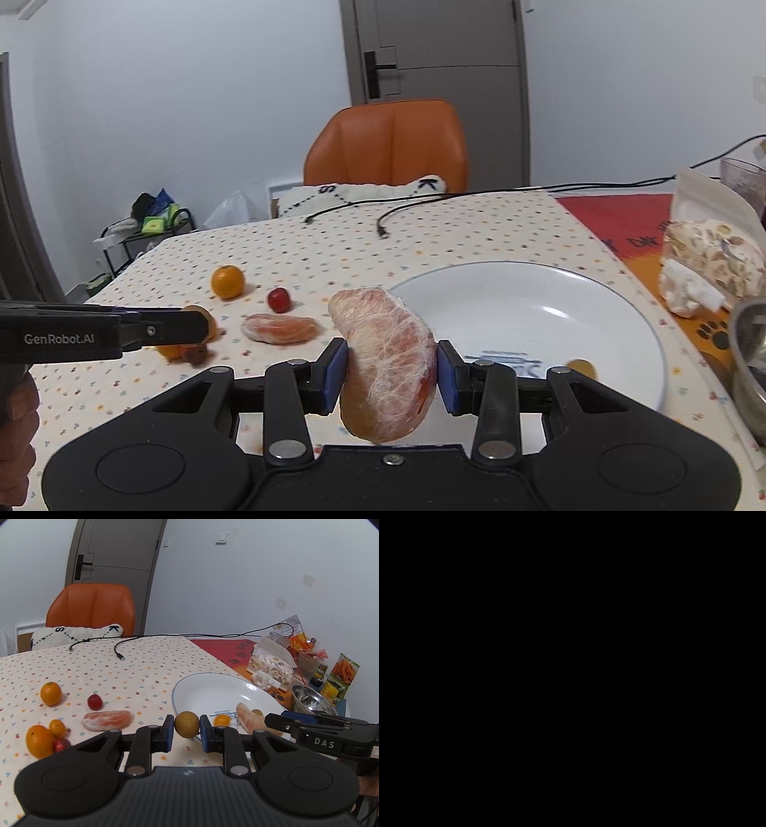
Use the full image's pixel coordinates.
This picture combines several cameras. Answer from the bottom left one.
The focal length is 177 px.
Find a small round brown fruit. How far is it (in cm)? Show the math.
Position in the image: (186, 724)
Edge pixels: (187, 711), (187, 738)
Size in pixels = 738 - 711 = 27 px
Actual size ~ 2.4 cm
Distance = focal length * actual size / size in pixels = 177 * 2.4 / 27 = 15.7 cm
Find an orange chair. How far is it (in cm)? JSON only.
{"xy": [92, 609], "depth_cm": 76.6}
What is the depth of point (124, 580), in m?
1.437
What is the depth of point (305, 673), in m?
0.511
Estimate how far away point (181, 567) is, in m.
1.265
